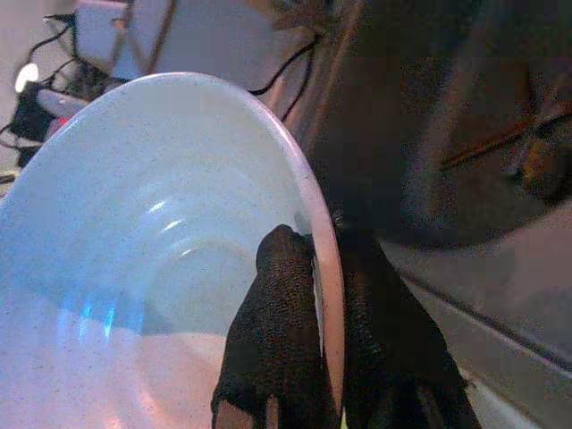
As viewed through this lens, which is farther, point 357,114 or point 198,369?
point 357,114

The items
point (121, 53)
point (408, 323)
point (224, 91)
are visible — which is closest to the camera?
point (408, 323)

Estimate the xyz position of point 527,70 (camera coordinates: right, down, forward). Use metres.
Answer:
(0.273, -0.167, 0.413)

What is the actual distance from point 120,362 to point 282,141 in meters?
0.13

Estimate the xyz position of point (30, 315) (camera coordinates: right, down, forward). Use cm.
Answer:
(-11.1, 4.3, 15.5)

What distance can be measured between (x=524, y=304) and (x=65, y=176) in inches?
7.53

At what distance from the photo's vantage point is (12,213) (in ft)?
0.49

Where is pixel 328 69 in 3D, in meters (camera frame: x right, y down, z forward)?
(0.049, -0.185, 0.458)

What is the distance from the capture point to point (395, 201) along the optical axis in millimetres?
444

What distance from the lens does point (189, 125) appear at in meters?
0.13

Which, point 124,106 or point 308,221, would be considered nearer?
point 308,221

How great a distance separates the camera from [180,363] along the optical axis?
144mm

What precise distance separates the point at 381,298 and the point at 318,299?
12 mm

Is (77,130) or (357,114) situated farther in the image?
(357,114)

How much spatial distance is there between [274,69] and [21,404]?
1.570 ft

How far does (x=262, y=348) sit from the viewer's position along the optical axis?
6.1cm

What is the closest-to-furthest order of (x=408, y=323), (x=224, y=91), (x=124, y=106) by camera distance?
1. (x=408, y=323)
2. (x=224, y=91)
3. (x=124, y=106)

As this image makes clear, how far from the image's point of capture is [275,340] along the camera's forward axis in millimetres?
61

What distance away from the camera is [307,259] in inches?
2.98

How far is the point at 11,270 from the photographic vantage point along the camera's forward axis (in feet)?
0.50

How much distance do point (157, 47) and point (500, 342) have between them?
1.616 ft

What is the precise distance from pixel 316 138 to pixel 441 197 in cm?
16.7

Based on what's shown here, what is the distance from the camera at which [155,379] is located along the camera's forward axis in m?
0.15
